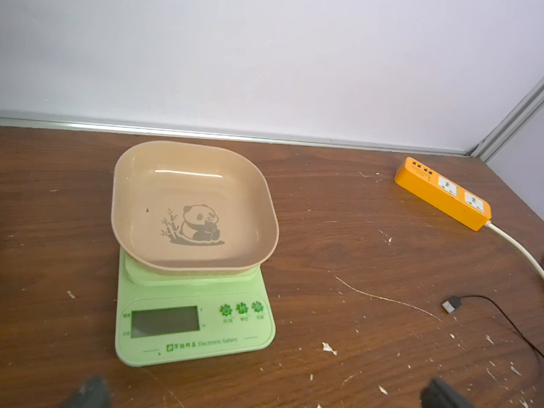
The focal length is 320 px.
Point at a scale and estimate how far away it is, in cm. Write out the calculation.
Location: (193, 304)
Edge pixels: (193, 145), (198, 357)
Size in the image = √((198 - 193)² + (357 - 145)²) = 212 px
Physical size ≈ 19.3 cm
Depth = focal length · physical size / size in the image = 320 · 19.3 / 212 = 29.1 cm
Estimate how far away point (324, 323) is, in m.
0.331
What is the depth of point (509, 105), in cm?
70.3
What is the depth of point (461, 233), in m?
0.528
